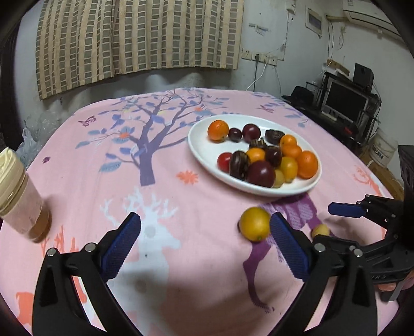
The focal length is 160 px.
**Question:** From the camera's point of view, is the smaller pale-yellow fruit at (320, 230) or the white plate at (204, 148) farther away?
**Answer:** The white plate, I'd say.

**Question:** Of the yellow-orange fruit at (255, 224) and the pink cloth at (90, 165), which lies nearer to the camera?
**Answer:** Closer: the yellow-orange fruit

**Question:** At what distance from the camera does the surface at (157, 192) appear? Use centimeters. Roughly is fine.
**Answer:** Looks like 21 centimeters.

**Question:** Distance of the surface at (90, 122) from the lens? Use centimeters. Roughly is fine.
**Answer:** Roughly 37 centimeters from the viewpoint.

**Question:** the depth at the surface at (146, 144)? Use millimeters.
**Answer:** The surface at (146, 144) sits about 299 millimeters away.

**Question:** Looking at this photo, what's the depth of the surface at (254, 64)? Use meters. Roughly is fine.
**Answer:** That's 0.99 meters.

